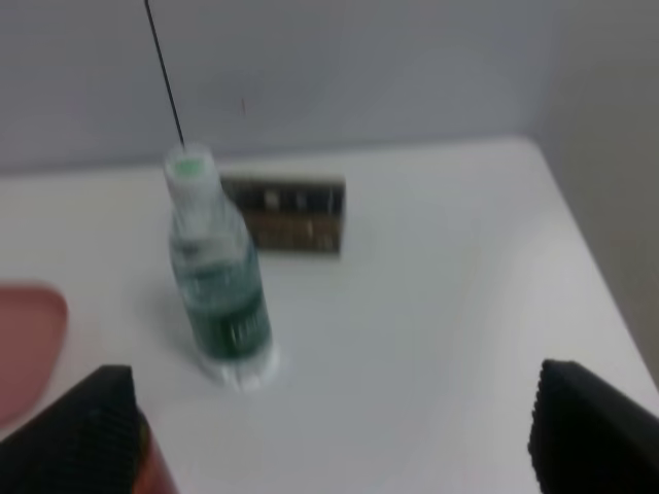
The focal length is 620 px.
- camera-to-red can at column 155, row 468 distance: 37.3 centimetres
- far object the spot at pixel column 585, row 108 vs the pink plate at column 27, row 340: the spot at pixel column 585, row 108
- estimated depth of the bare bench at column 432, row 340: 49.3 centimetres
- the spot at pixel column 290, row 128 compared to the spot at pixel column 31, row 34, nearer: the spot at pixel column 31, row 34
